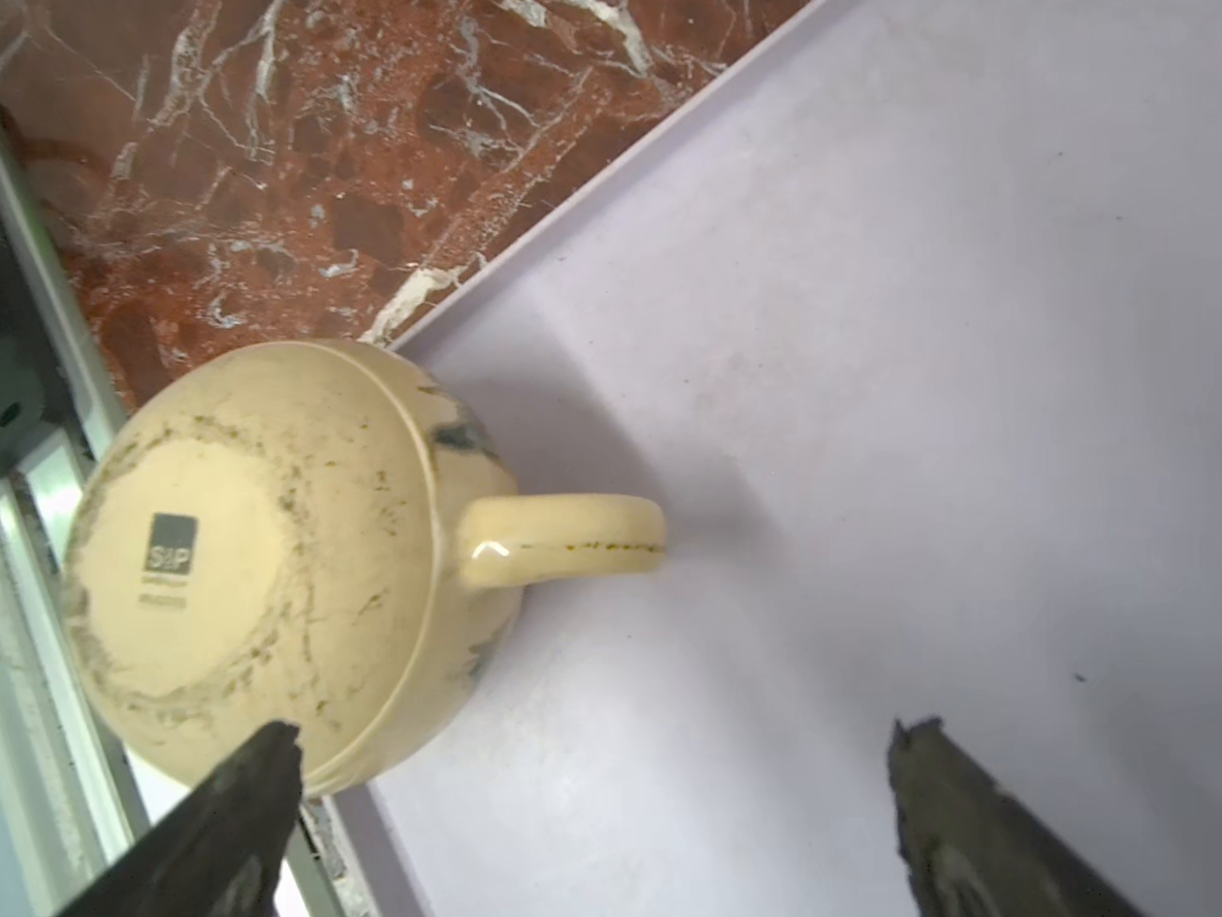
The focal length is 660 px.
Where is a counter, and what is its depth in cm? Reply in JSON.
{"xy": [337, 46], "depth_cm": 26.6}
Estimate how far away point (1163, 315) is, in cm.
17.7
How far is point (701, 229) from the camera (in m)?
0.212
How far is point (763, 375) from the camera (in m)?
0.198
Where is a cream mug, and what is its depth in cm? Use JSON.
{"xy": [275, 560], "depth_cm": 12.3}
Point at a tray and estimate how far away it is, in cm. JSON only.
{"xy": [1093, 298], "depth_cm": 18.1}
